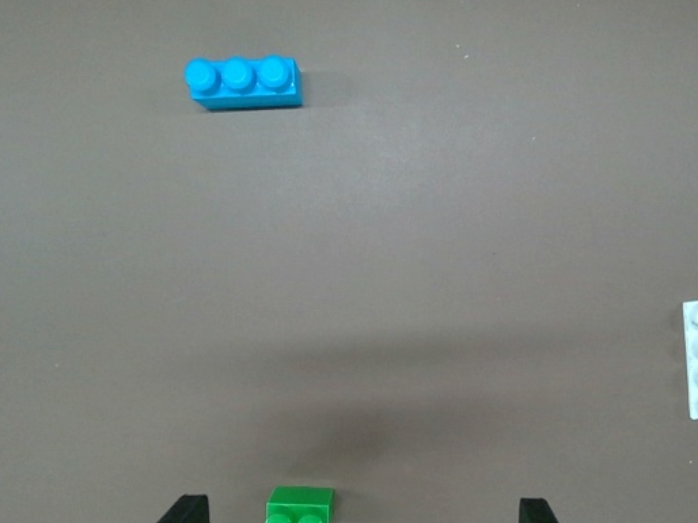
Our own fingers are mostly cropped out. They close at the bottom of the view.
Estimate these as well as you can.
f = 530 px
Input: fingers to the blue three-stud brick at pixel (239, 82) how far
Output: Roughly 407 mm.
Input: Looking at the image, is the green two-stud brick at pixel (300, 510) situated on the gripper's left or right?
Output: Left, that's it.
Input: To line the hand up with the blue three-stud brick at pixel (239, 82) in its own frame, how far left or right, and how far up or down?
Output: Go 128 mm to the left and 234 mm up.
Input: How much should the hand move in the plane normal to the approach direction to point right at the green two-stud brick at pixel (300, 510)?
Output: The sideways and vertical offset from the gripper's axis to the green two-stud brick at pixel (300, 510) is 88 mm to the left and 165 mm down.
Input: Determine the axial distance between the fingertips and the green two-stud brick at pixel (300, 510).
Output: Looks like 343 mm.
